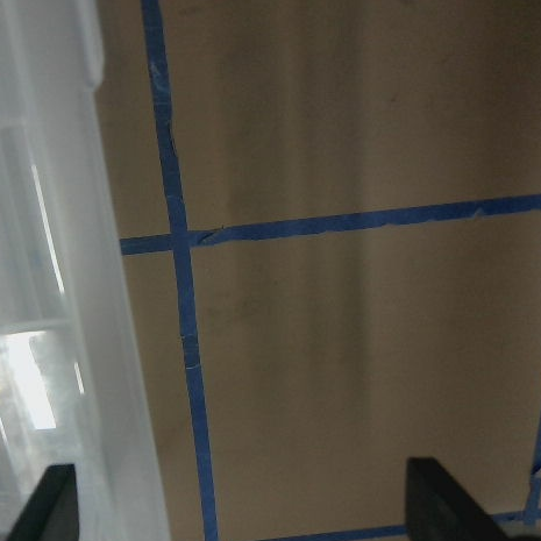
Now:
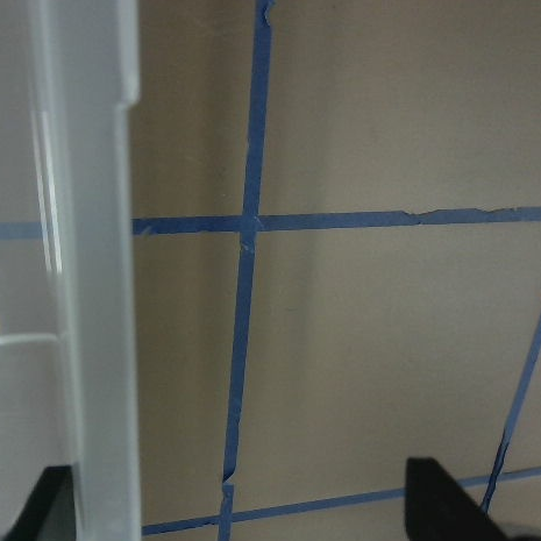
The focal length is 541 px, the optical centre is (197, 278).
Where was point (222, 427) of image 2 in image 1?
[534, 415]
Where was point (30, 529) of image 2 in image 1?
on the gripper
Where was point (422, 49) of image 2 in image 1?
out of view
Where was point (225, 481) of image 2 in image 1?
[531, 473]
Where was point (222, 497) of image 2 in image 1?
[527, 490]
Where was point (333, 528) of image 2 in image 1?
out of view
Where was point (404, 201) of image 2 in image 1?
out of view
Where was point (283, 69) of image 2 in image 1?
out of view
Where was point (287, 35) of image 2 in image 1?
out of view
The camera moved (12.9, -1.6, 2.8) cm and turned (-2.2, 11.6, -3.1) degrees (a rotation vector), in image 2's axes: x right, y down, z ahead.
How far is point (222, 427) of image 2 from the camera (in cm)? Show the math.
Same point in image 1: (534, 415)
Lens distortion: small
Corrected for the turn = (534, 415) rotated by (2.2, -11.6, 3.1) degrees = (389, 395)
Disparity in x = 389 - 222 = 167 px
Pixels from centre = 389 - 197 = 192 px
Depth = (focal length · move right - pixels from centre · move ahead) / disparity = (541 · 12.9 - 192 · 2.8) / 167 = (6978.9 - 537.6) / 167 = 6441.3 / 167 = 38.6 cm
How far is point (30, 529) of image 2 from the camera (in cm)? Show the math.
Same point in image 1: it moves with the camera, so can't triangulate
Depth by eye ≈ 11.3 cm
